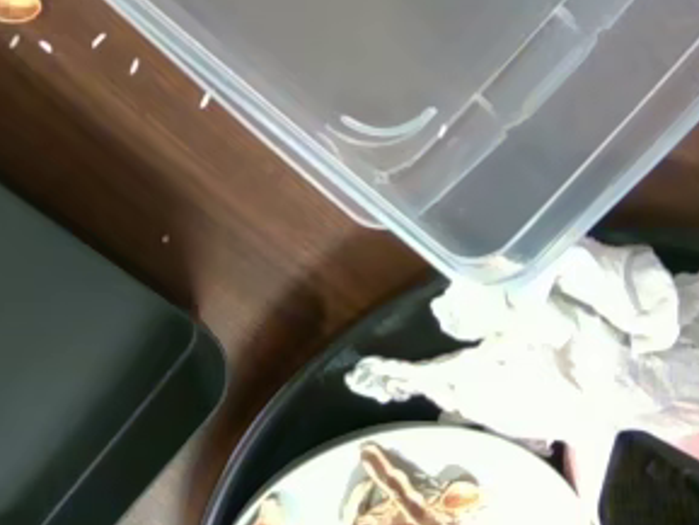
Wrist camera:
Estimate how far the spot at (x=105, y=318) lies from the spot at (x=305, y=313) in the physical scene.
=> 3 inches
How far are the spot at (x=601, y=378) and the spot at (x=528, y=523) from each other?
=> 4 inches
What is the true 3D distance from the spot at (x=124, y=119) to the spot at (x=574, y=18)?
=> 7 inches
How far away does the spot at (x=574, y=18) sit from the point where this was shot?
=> 13 inches
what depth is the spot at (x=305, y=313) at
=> 14 inches
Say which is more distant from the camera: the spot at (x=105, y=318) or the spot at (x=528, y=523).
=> the spot at (x=528, y=523)
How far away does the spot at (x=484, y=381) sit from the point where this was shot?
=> 13 inches
